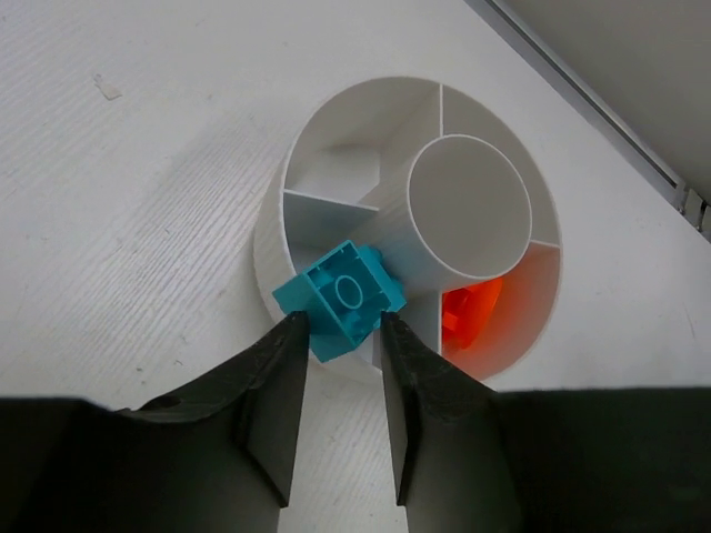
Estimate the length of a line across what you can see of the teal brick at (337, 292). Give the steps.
Actual size: about 3.2 cm
Endpoints: (316, 261), (368, 335)
Apparent size = sqrt((368 - 316)^2 + (335 - 261)^2) = 90 px
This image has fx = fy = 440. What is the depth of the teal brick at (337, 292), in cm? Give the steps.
Depth = focal length * actual size / apparent size = 440 * 3.2 / 90 = 15.6 cm
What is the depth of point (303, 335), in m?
0.13
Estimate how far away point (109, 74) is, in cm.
24.5
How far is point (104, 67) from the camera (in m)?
0.24
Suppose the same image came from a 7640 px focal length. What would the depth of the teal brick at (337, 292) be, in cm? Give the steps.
Depth = focal length * actual size / apparent size = 7640 * 3.2 / 90 = 271.6 cm
